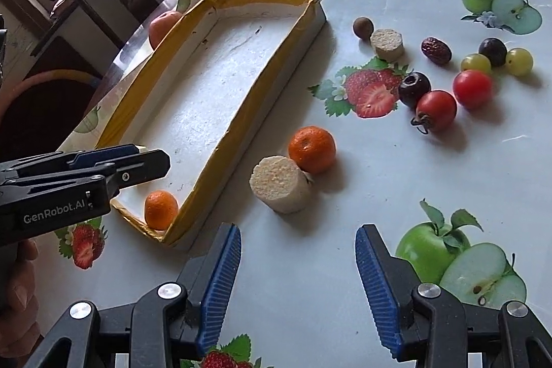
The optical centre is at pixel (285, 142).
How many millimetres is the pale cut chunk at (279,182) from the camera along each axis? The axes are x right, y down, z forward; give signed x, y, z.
(-11, 23, 222)

